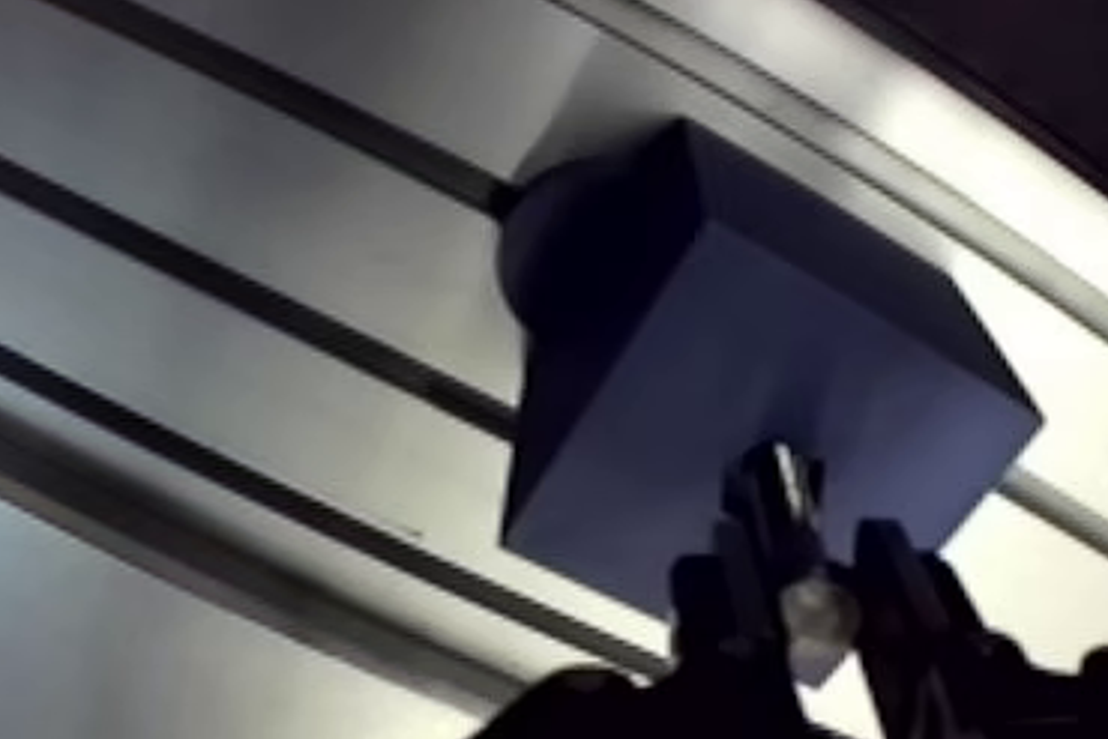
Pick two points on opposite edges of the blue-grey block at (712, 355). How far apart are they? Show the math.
Real size ≈ 9.2 cm
Edges: (522, 403), (955, 296)
Size in pixels = √((955 − 522)² + (403 − 296)²) = 446 px
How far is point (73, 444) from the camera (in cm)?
28.6
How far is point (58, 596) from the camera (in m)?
0.30
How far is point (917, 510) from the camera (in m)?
0.21
